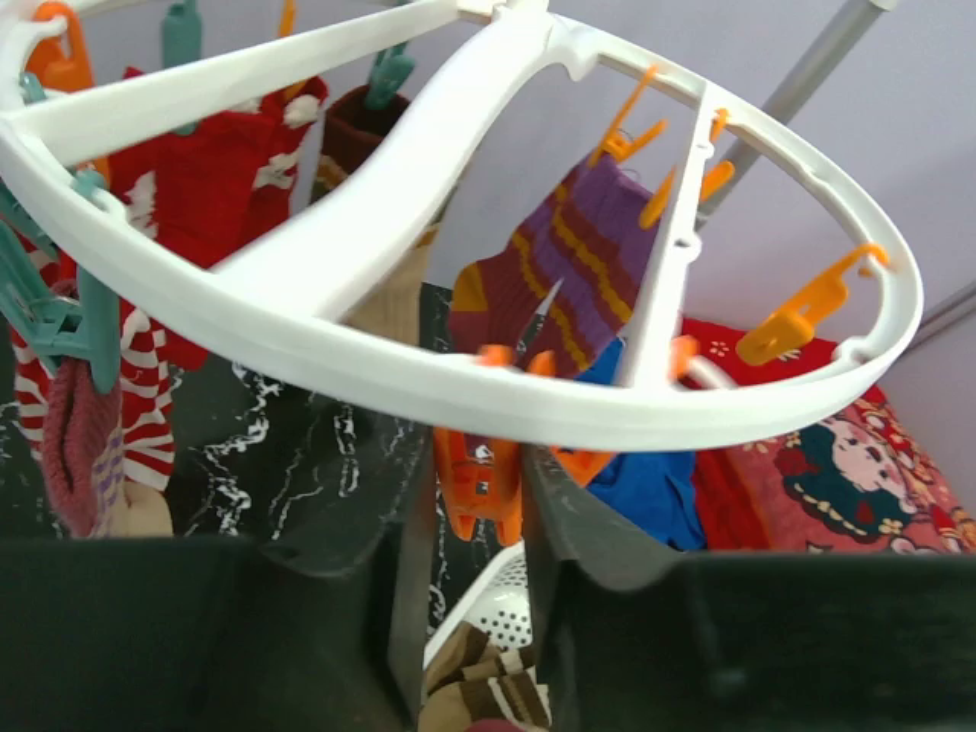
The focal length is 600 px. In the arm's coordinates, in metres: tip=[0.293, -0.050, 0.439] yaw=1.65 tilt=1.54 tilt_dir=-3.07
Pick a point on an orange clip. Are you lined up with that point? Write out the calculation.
Orange clip: at (485, 481)
Spot straight below the gripper: (258, 709)
Gap right in the image ≈ 0.000 m
Gap up in the image ≈ -0.008 m (as if seen from straight overhead; perspective puts the point's pixel above the landing spot)
Image right, in the arm's axes = (cos(yaw), sin(yaw)) = (cos(1.65), sin(1.65)) = (-0.079, 0.997)
Image up, in the arm's axes = (-sin(yaw), cos(yaw)) = (-0.997, -0.079)
Move = gap right * image right + gap up * image up = 0.000 * (-0.079, 0.997) + (-0.008) * (-0.997, -0.079) = (0.008, 0.001) m
Target = tip + move = (0.293, -0.050) + (0.008, 0.001) = (0.301, -0.049) m
Distance to move = sqrt(0.008^2 + 0.001^2) = 0.008 m
Lined up (within 0.02 m)? 0.008 < 0.02, so yes
